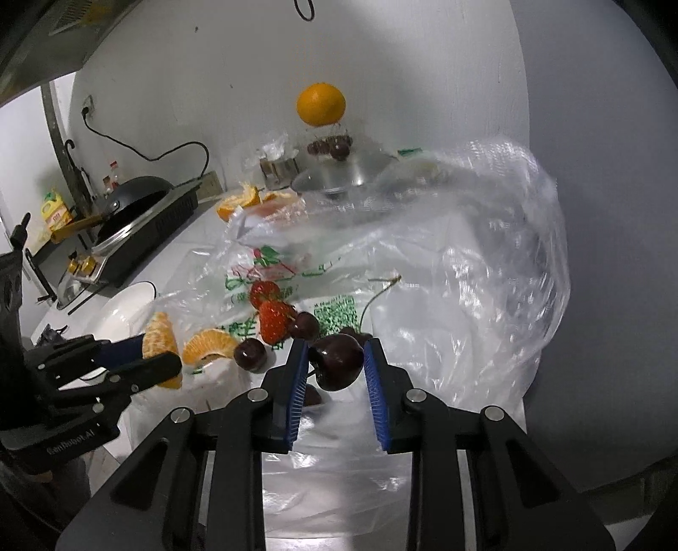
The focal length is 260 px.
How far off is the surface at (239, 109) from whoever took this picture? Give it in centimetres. about 56 cm
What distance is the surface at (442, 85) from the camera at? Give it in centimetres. about 43 cm
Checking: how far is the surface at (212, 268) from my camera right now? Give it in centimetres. about 23 cm
